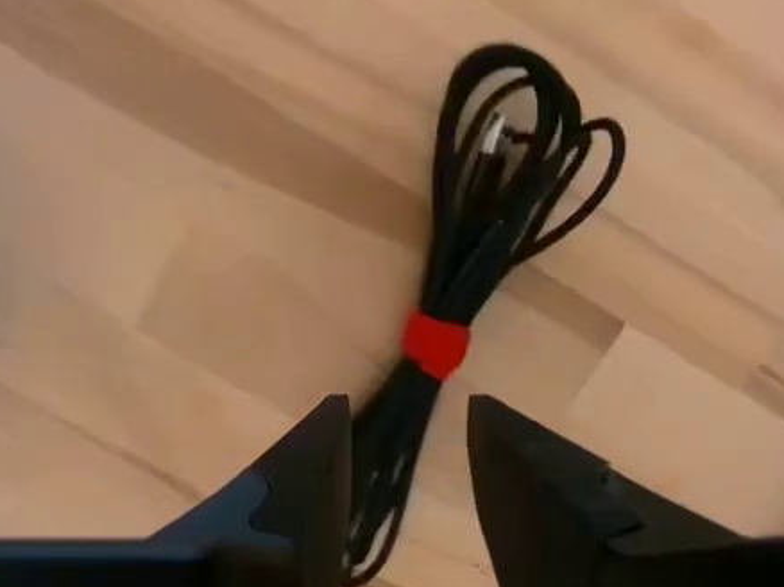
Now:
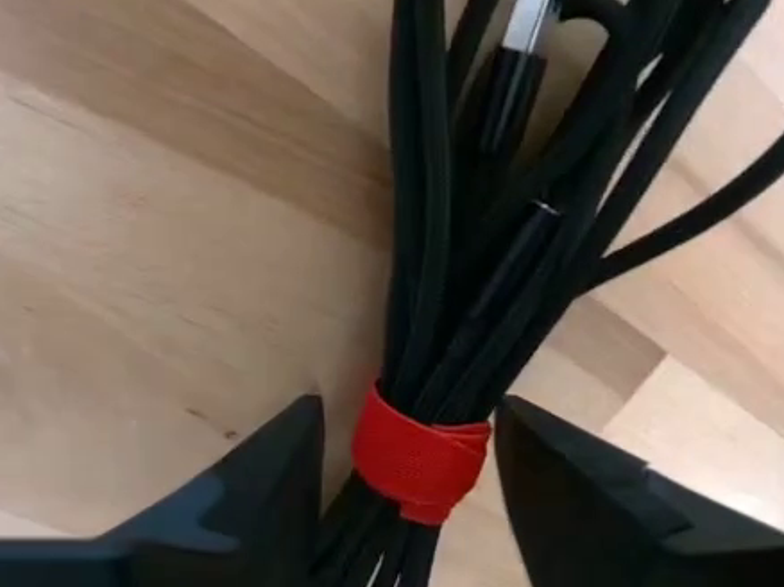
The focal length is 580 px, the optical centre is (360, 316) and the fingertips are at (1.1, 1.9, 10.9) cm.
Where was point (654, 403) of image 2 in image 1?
[623, 360]
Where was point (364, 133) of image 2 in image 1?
[419, 197]
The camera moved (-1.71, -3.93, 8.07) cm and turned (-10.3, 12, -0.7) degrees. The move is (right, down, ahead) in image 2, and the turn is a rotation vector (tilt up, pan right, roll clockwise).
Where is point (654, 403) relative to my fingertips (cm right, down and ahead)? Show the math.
Same point in image 1: (623, 360)
Lens distortion: small
Corrected for the turn = (623, 360) rotated by (10.3, -12, 0.7) degrees = (488, 258)
Parallax in x = 488 - 654 = -166 px
Pixels from centre = 488 - 360 = 128 px
Depth = (focal length * move right - pixels from centre * move ahead) / parallax = (580 * (-1.71) - 128 * 8.07) / (-166) = (-991.8 - 1032.96) / (-166) = -2024.76 / (-166) = 12.2 cm
Right of the camera = (x - centre x) * depth / focal length = (654 - 360) * 12.2 / 580 = 6.2 cm
Down from the camera = (y - centre y) * depth / focal length = (403 - 316) * 12.2 / 580 = 1.8 cm
Offset = (right, down, depth) - fingertips = (6.2, 1.8, 12.2) - (1.1, 1.9, 10.9) = (5.1, -0.1, 1.3) cm
Between the fingers? no
